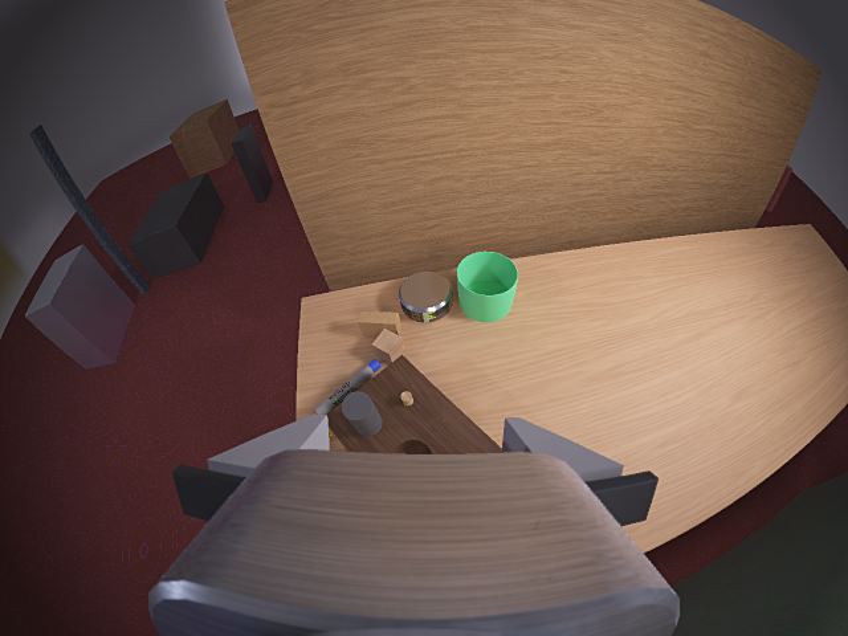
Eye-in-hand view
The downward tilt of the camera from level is 53 degrees.
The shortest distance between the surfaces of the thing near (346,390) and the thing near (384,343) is 0.010m.
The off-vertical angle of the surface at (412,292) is 90 degrees.
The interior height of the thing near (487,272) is 0.065m.
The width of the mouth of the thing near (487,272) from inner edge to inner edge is 0.089m.
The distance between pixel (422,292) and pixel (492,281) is 0.128m.
